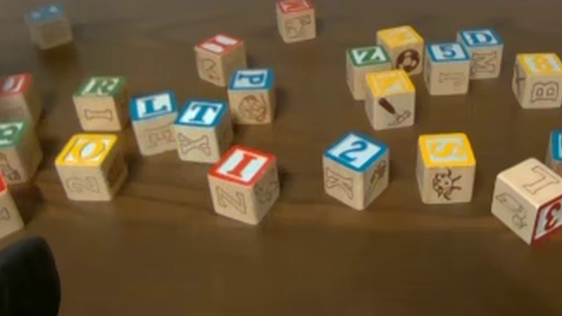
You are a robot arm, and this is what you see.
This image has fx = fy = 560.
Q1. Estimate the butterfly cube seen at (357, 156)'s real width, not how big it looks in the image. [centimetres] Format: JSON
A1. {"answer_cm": 4.1}

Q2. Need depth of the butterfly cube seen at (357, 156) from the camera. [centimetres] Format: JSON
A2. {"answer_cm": 32.9}

